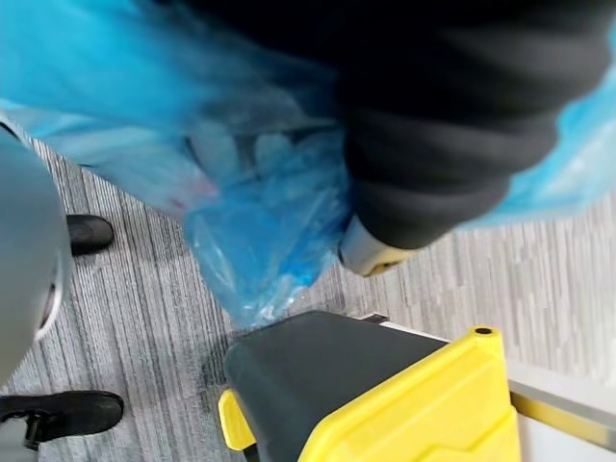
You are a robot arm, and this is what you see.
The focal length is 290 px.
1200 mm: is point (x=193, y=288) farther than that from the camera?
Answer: no
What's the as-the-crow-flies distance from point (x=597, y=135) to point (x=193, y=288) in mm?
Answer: about 584 mm
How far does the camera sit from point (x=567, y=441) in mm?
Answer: about 343 mm
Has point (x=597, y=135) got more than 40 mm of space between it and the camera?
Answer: yes
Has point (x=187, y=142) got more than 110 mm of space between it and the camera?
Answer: no
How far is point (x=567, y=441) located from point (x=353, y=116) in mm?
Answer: about 492 mm
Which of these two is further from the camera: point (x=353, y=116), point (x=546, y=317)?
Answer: point (x=546, y=317)
